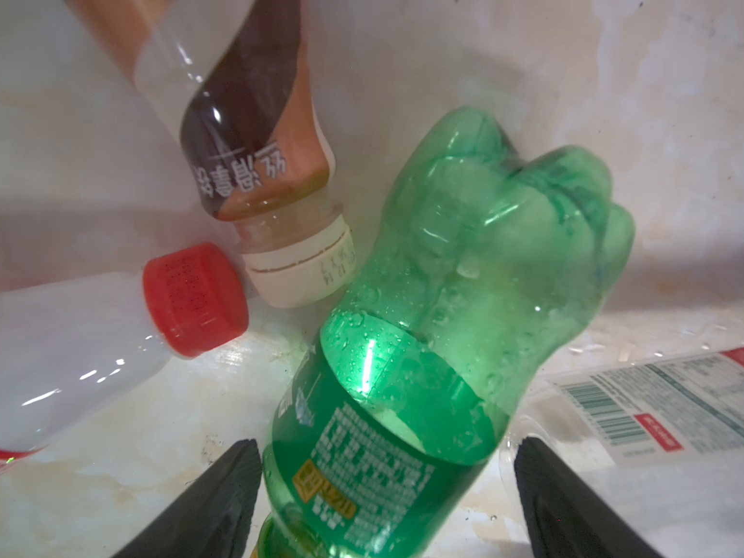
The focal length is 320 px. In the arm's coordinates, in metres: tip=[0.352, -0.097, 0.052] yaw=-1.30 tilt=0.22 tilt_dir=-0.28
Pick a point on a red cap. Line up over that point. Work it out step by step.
Red cap: pixel (195, 296)
Going straight down, the gripper lands at: (382, 462)
Error right in the picture ≈ -0.051 m
Error up in the picture ≈ 0.044 m
Picture right, in the arm's axes = (cos(yaw), sin(yaw)) = (cos(-1.30), sin(-1.30)) = (0.267, -0.964)
Picture up, in the arm's axes = (-sin(yaw), cos(yaw)) = (0.964, 0.267)
Move = error right · picture right + error up · picture up = -0.051 · (0.267, -0.964) + 0.044 · (0.964, 0.267) = (0.029, 0.061) m
New position = tip + move = (0.352, -0.097) + (0.029, 0.061) = (0.381, -0.036) m
Length of the move = √(0.029² + 0.061²) = 0.068 m
Lined up before moving (within 0.02 m)? 0.068 ≥ 0.02, so no
